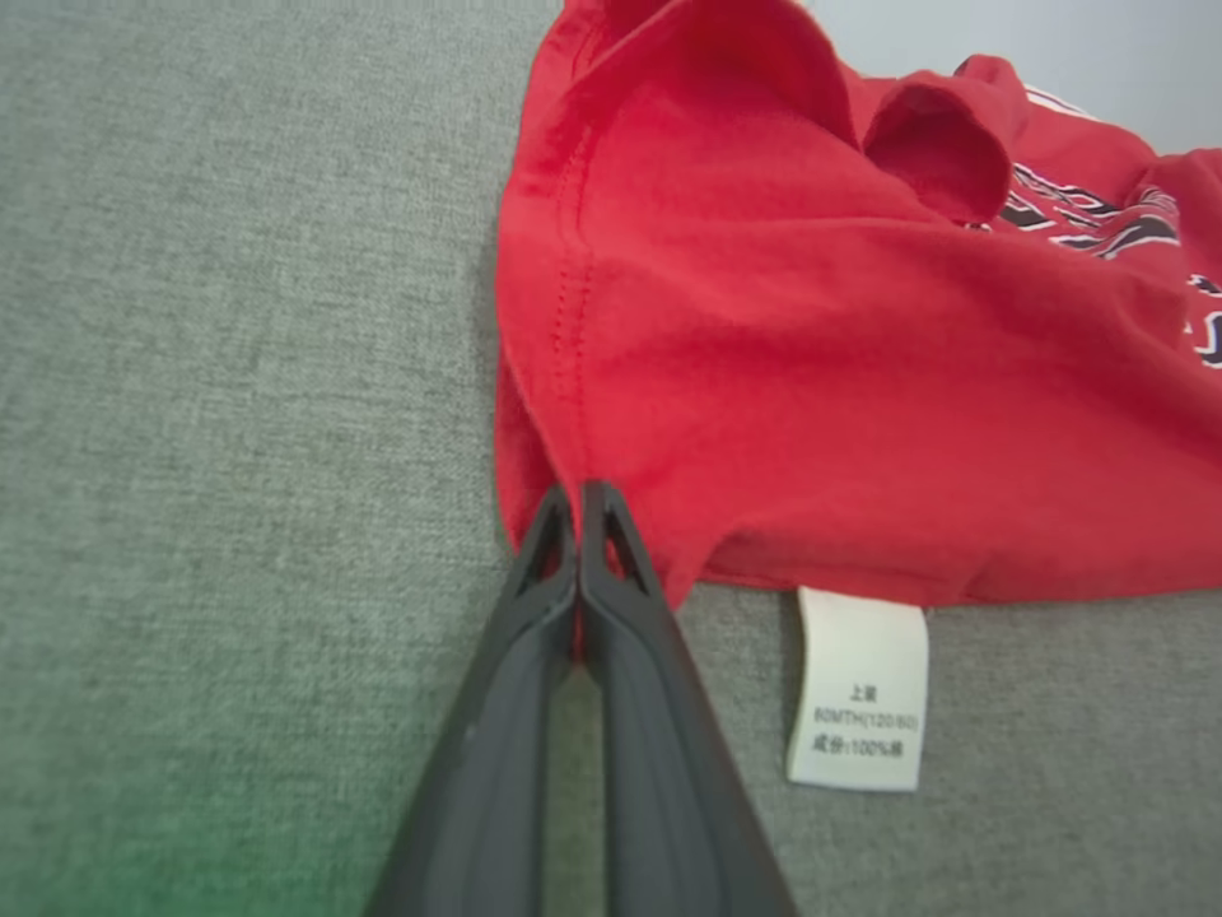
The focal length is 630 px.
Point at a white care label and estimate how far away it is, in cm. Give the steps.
Location: (861, 708)
Edges: (853, 788), (866, 599)
Size in pixels = √((866 − 853)² + (788 − 599)²) = 189 px
Real size ≈ 3.1 cm
Depth = focal length × real size / size in pixels = 630 × 3.1 / 189 = 10.3 cm
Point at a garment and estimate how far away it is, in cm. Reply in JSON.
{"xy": [952, 348], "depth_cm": 14.0}
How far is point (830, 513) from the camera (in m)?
0.117
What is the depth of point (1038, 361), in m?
0.145
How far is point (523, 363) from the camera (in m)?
0.112
